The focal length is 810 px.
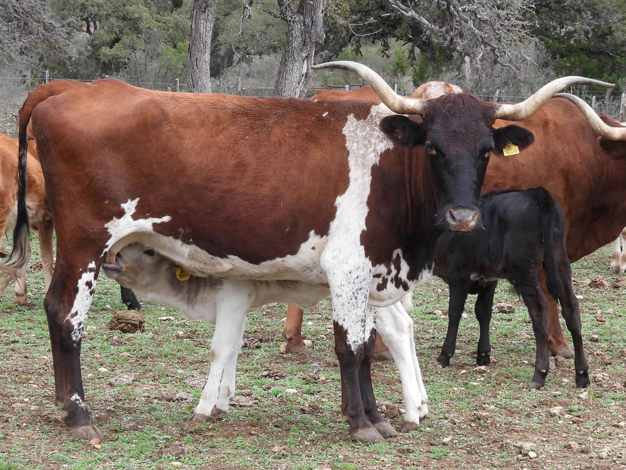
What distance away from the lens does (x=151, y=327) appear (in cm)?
869

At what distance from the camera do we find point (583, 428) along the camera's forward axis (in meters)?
5.78

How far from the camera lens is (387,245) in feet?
18.1

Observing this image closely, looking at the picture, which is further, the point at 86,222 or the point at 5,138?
the point at 5,138

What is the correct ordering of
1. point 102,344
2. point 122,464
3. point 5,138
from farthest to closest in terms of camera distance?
point 5,138, point 102,344, point 122,464

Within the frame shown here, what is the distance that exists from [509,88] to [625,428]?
2044 centimetres

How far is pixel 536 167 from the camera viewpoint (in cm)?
803

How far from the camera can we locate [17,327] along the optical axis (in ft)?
27.7

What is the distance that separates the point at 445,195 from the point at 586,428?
6.81 ft

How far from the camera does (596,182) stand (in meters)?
8.09

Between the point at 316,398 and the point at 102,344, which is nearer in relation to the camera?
the point at 316,398

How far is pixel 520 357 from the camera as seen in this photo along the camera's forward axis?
7851mm

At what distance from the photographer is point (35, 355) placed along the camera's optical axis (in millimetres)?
7360

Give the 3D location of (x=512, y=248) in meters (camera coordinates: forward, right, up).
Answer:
(6.93, 1.72, -0.12)

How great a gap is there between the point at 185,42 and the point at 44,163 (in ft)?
97.3

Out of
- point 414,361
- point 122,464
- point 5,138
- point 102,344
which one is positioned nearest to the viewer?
point 122,464

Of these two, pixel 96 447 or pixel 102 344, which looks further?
pixel 102 344

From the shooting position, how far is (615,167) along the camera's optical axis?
8.08 metres

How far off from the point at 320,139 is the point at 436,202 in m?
0.91

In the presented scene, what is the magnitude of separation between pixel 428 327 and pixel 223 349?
3.69 metres

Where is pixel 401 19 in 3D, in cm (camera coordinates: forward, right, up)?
(2512, 275, 671)

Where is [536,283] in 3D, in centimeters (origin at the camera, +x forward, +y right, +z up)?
(693, 192, -42)

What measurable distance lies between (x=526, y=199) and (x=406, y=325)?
1764mm
